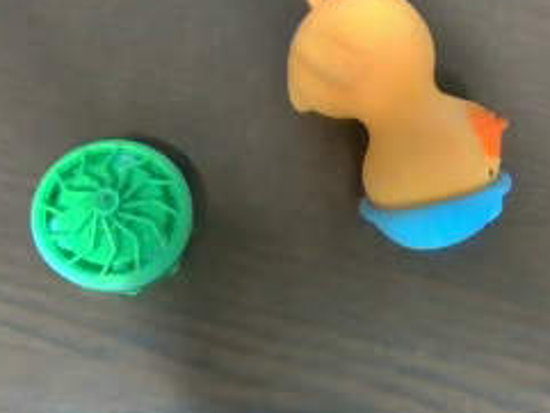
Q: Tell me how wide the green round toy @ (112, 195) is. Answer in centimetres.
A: 5.2 centimetres
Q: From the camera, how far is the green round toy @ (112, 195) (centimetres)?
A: 24.4 centimetres
